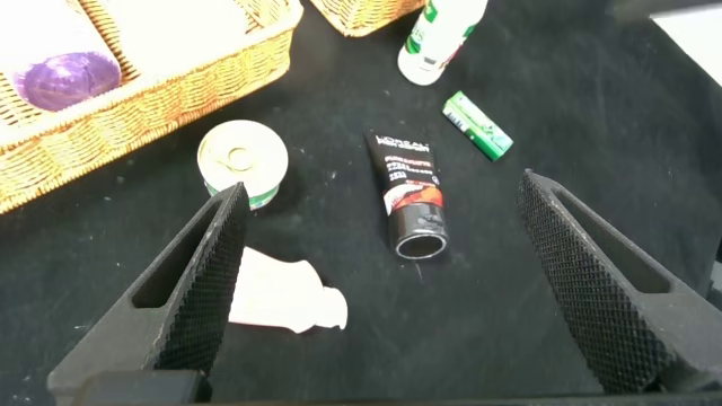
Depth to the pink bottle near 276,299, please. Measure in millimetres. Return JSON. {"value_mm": 249}
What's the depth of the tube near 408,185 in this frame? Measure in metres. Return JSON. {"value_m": 0.306}
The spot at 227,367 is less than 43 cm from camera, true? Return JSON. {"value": true}
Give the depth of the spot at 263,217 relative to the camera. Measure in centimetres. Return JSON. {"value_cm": 29.8}
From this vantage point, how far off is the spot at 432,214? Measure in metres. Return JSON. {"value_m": 0.292}
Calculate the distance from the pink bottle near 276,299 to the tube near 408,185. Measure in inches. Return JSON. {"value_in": 5.5}
